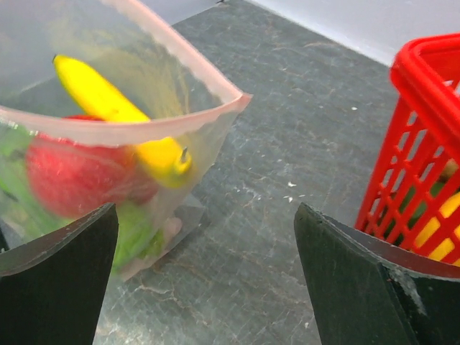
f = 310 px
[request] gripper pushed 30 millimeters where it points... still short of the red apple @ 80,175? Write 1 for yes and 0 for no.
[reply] 1
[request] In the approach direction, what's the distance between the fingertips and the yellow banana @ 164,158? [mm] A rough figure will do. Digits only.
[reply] 52
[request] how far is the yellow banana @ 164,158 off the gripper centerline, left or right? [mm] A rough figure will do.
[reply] left by 27
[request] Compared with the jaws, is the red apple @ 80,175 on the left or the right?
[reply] left
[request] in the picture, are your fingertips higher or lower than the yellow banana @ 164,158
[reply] lower
